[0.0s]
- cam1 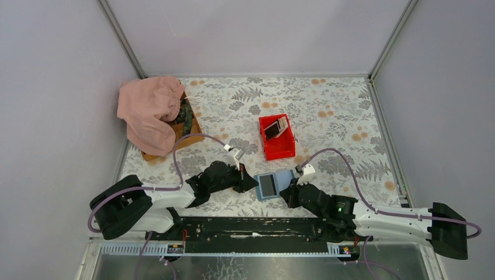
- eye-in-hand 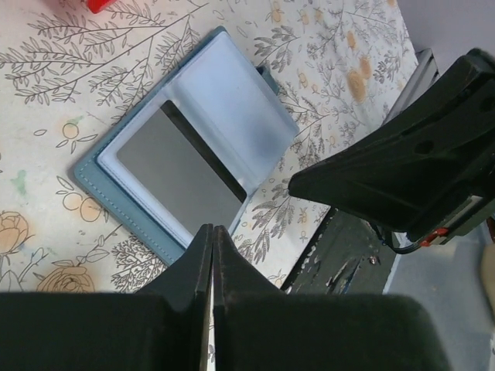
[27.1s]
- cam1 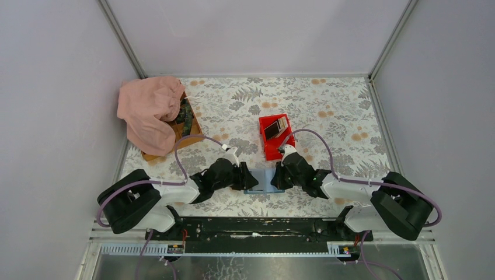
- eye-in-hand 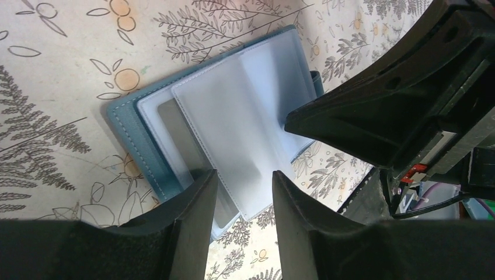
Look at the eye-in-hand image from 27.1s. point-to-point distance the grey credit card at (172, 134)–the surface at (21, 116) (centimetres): 6.4
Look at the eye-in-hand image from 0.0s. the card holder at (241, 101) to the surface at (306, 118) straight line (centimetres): 10.1
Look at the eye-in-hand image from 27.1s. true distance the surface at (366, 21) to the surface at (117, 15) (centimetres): 27.8
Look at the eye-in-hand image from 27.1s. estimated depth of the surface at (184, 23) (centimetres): 15.0
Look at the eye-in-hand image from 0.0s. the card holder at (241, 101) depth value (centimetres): 23.5
